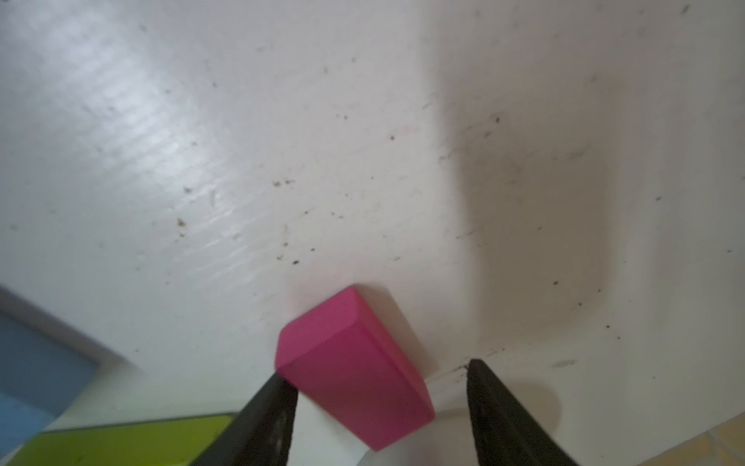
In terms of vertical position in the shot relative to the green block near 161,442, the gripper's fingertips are further up.
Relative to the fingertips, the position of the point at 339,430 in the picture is lower.
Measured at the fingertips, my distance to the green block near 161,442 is 8 cm.
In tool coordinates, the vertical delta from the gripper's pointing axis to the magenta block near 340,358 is 2 cm up.
